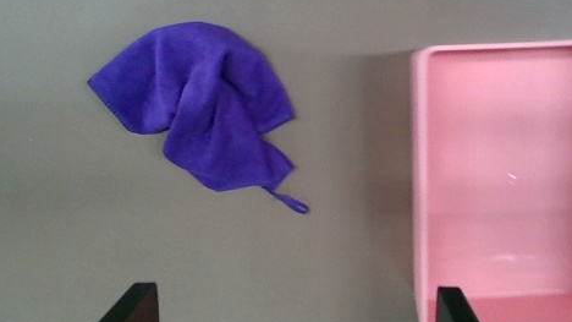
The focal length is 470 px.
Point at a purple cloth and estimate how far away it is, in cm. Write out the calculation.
Position in the image: (190, 81)
Edges: (182, 166), (263, 56)
Span in the image = √((263 − 182)² + (166 − 56)²) = 137 px
Physical span ≈ 15.1 cm
Depth = focal length × physical span / span in the image = 470 × 15.1 / 137 = 51.8 cm
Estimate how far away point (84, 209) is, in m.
0.55
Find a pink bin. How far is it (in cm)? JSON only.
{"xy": [548, 142], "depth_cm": 53.1}
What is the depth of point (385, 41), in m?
0.51
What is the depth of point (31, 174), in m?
0.54
